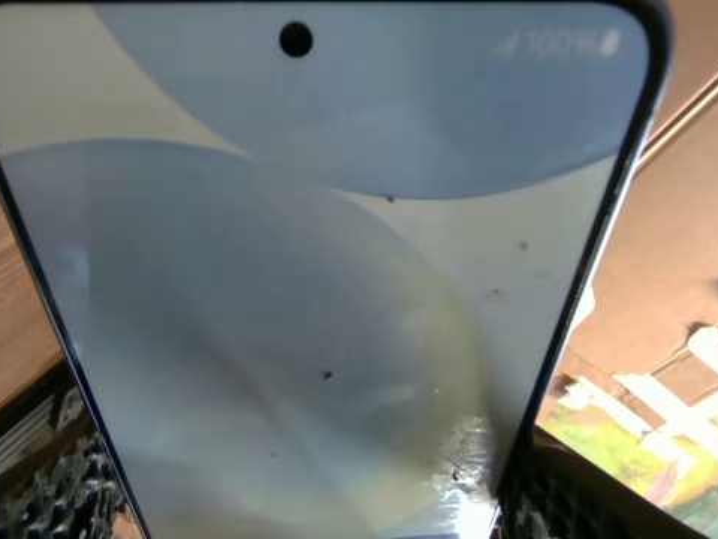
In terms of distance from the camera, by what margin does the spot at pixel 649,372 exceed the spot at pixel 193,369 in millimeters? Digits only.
865
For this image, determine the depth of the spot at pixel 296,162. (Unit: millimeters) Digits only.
60
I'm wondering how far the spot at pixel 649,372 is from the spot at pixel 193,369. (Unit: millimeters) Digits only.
1048
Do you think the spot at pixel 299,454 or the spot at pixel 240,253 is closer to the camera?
spot at pixel 240,253
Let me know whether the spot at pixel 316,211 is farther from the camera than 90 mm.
No.
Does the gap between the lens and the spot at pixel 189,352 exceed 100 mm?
No.
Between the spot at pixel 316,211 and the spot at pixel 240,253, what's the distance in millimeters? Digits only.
13
